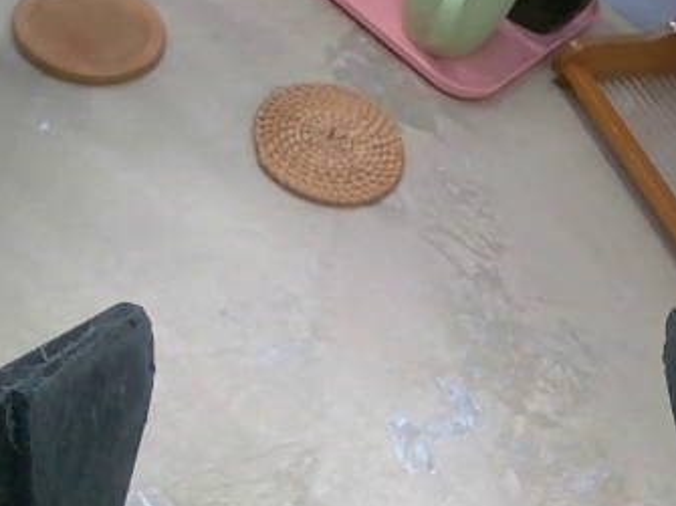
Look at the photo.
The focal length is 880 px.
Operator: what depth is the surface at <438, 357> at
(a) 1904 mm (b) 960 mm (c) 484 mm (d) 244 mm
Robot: c
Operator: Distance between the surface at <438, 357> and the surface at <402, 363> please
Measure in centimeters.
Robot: 2.2 cm
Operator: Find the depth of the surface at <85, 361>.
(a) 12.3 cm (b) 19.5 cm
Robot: a
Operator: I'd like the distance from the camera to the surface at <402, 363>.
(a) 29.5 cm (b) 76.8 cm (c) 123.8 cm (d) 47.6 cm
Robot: d
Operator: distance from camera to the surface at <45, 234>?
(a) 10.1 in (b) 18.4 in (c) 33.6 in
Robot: b
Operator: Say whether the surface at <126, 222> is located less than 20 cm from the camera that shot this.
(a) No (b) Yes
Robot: a
